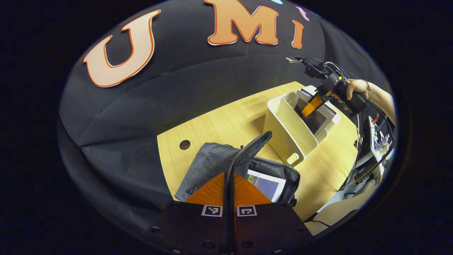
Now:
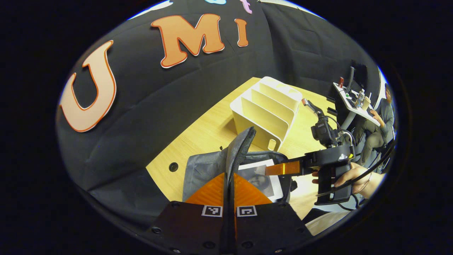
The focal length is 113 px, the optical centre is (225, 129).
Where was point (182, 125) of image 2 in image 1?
[209, 106]
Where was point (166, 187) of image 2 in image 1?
[169, 164]
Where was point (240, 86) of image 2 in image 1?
[282, 86]
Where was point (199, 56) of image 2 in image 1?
[250, 43]
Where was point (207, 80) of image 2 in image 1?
[251, 69]
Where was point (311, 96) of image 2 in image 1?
[346, 123]
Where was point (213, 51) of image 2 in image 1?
[265, 43]
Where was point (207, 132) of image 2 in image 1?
[231, 121]
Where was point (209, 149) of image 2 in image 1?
[228, 139]
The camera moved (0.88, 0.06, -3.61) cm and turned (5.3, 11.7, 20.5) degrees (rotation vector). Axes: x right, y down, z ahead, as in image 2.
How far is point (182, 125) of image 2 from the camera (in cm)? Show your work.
Same point in image 1: (209, 106)
Lens distortion: small
Corrected for the turn = (209, 106) rotated by (-5.3, -11.7, -20.5) degrees = (180, 127)
Shift in x = 180 - 182 = -2 px, too small to triangulate
Estimated depth ≈ 60.0 cm
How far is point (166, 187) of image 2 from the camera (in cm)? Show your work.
Same point in image 1: (169, 164)
Lens distortion: too large to triangulate
Estimated depth ≈ 42.1 cm
